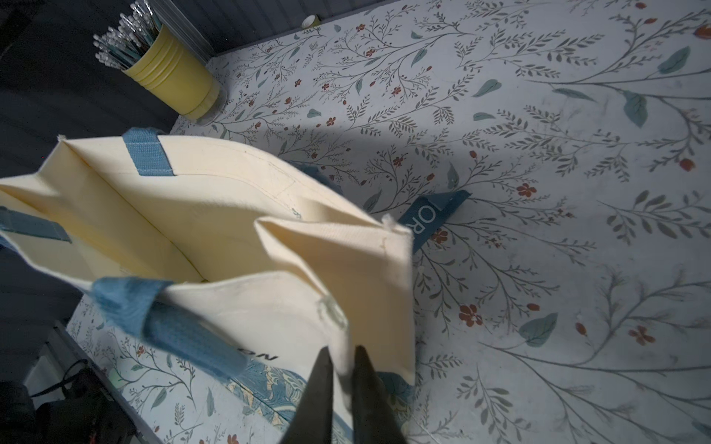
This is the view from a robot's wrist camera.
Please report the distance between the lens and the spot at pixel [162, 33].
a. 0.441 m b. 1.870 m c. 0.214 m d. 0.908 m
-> a
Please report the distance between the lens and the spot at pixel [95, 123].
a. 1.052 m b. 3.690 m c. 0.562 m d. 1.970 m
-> c
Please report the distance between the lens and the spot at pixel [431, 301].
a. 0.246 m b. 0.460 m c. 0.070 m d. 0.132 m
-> a
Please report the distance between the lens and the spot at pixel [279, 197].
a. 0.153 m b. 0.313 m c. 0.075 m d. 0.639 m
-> a
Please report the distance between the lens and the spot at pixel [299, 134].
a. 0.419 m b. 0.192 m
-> a
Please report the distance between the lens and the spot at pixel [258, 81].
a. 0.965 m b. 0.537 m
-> b
